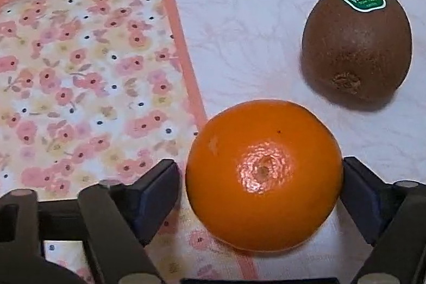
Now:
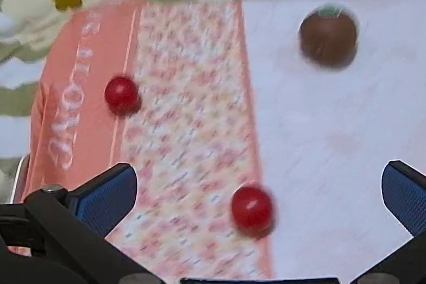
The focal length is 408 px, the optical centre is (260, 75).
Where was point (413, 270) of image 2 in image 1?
on the gripper
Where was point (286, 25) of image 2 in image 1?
[265, 17]
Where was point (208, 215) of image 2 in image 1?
out of view
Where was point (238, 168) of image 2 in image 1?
out of view
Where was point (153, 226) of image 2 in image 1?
out of view
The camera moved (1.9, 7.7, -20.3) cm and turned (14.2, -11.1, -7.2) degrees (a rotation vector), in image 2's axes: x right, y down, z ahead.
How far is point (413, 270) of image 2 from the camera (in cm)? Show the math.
Same point in image 1: it moves with the camera, so can't triangulate
Depth ≈ 6.5 cm
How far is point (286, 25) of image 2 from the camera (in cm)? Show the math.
Same point in image 1: (265, 17)
Lens distortion: small
Without the rotation = (265, 17) rotated by (-14.2, 11.1, 7.2) degrees = (346, 125)
Disparity in y = 125 - 25 = 100 px
Pixels from centre = 125 - 75 = 50 px
Depth = (focal length * move down - pixels from centre * move ahead) / disparity = (408 * 7.7 - 50 * (-20.3)) / 100 = (3141.6 - (-1015)) / 100 = 4156.6 / 100 = 41.6 cm
